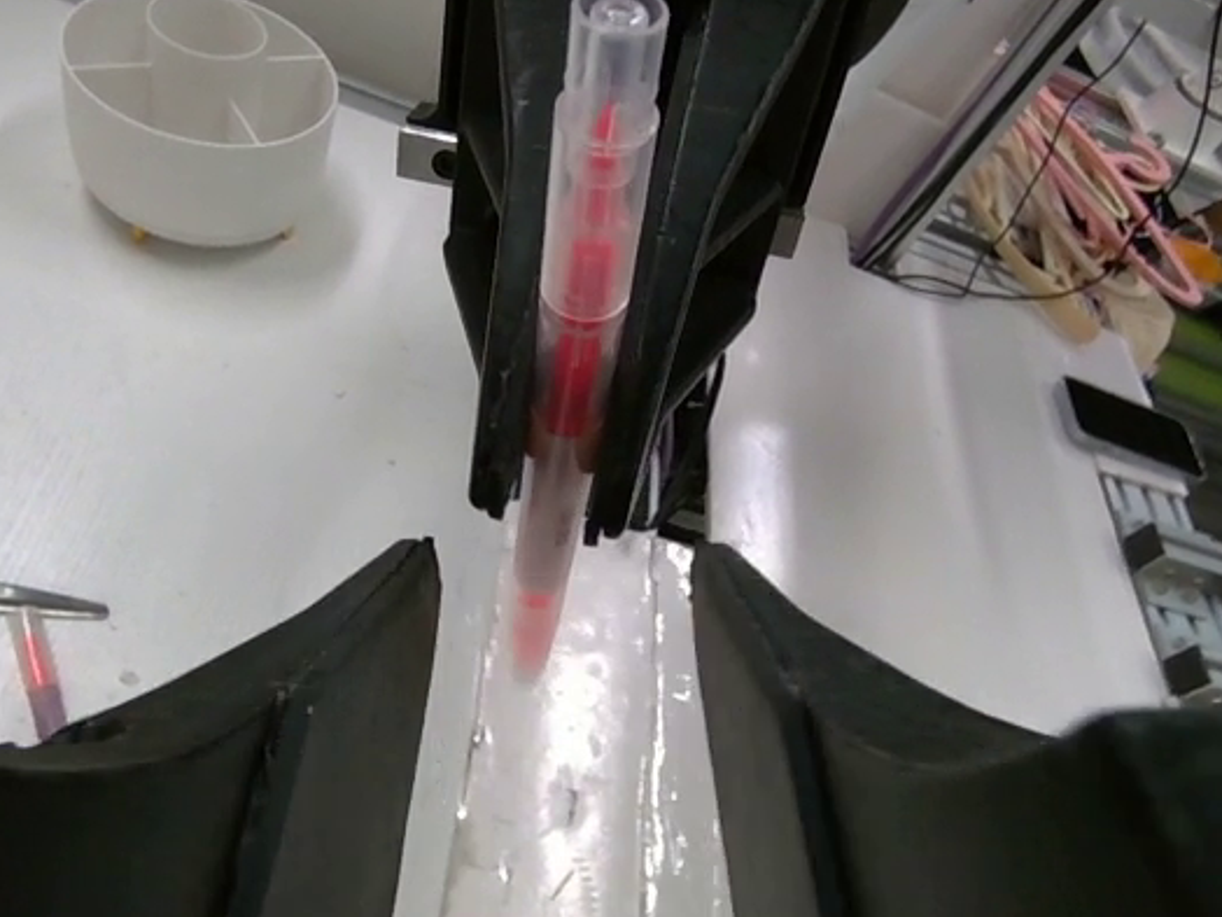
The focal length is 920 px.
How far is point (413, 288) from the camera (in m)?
0.614
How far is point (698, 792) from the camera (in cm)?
47.8
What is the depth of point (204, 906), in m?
0.065
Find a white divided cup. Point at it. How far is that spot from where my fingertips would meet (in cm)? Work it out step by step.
Where the fingertips would meet: at (562, 559), depth: about 14.9 cm
White divided cup: at (190, 71), depth: about 49.5 cm
Forward = object depth - fingertip depth = 49.5 - 14.9 = 34.6 cm
Right of the fingertips: about -21.8 cm
Down from the fingertips: about -22.9 cm
Total distance = sqrt(forward^2 + right^2 + down^2) = sqrt(34.6^2 + (-21.8)^2 + (-22.9)^2) = 46.9 cm
